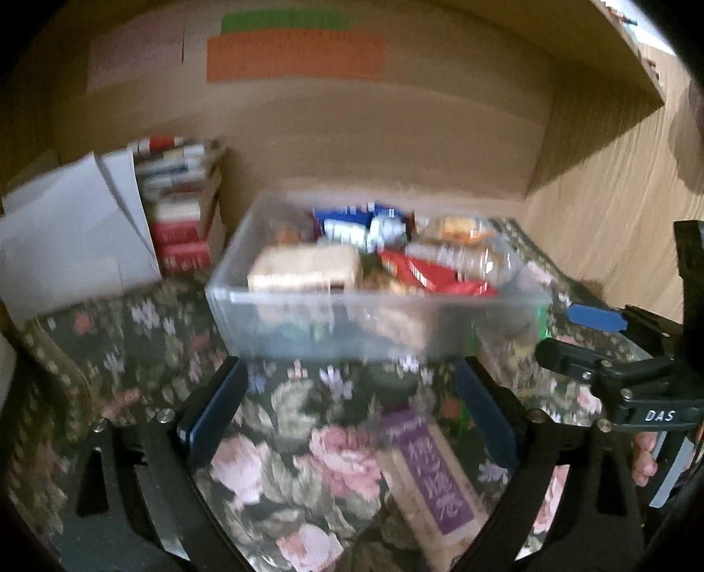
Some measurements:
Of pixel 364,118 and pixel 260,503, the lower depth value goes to pixel 260,503.
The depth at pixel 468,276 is 21.1 cm.
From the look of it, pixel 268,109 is 25.5 cm from the camera.
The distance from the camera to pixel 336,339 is 19.0 cm.
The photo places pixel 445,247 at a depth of 23.8 cm.
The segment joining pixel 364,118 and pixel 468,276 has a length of 22.9 cm.
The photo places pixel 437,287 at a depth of 20.2 cm.
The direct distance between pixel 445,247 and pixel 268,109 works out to 24.8 cm.
